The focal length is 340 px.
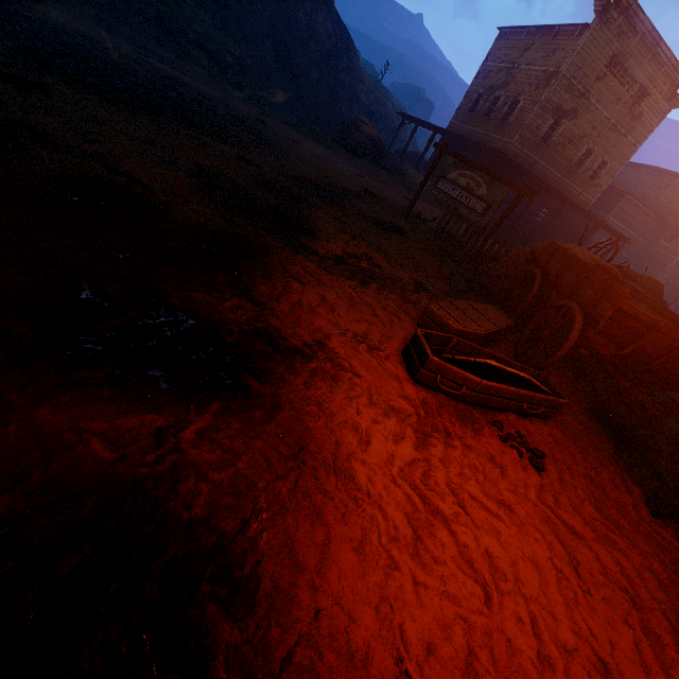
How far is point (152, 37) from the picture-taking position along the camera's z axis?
53.0ft

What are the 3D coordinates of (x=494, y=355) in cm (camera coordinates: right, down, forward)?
(188, 20, 412)

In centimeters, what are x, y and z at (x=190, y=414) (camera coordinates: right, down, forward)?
(-89, 45, 204)

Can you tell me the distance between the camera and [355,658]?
1472 mm

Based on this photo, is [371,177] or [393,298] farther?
[371,177]

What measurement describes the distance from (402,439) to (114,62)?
13.2 metres

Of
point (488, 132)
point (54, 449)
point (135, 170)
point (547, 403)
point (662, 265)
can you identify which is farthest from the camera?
point (662, 265)

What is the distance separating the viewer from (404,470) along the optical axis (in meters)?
2.48

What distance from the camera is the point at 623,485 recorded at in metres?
3.71

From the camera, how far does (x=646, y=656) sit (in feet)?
7.02

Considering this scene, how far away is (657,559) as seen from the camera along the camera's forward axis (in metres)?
2.94

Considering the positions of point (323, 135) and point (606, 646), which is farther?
point (323, 135)

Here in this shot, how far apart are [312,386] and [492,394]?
201 centimetres

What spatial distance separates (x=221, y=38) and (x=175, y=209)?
22.3m

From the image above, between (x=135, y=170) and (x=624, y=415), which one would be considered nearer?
(x=135, y=170)

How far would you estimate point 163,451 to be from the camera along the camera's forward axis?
5.91 feet

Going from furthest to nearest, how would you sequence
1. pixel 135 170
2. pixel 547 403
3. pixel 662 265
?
pixel 662 265 → pixel 135 170 → pixel 547 403

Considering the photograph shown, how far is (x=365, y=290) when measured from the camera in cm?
478

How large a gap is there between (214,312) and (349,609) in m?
2.29

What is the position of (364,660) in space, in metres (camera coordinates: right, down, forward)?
(0.11, 1.40, 1.48)

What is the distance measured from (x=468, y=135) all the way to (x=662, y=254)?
2466 centimetres

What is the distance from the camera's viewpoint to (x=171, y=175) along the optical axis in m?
4.84

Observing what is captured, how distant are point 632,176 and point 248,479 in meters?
51.2
